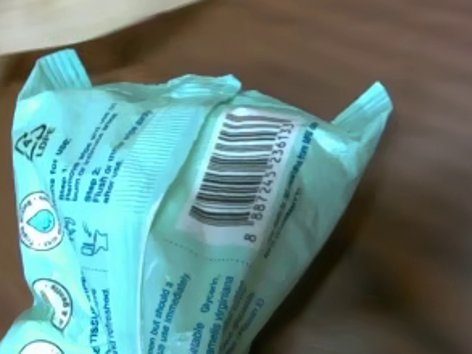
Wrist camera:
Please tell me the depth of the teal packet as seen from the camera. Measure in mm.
Close to 91mm.
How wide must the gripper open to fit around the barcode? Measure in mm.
My estimate is 13mm.
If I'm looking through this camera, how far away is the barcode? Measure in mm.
The barcode sits about 90mm away.
